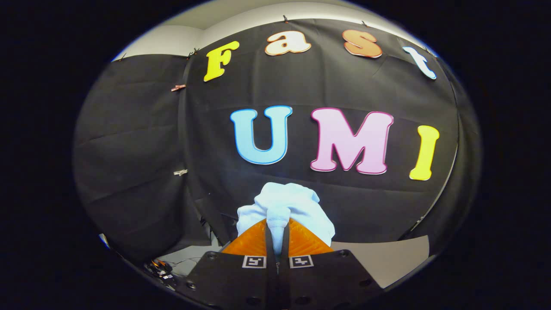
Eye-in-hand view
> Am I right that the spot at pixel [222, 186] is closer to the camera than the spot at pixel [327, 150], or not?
Nope
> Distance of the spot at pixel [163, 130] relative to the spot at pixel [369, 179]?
roughly 50 in
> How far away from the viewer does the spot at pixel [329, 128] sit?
22 in from the camera.
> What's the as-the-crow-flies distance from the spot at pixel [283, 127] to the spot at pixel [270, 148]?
It's about 5 in.
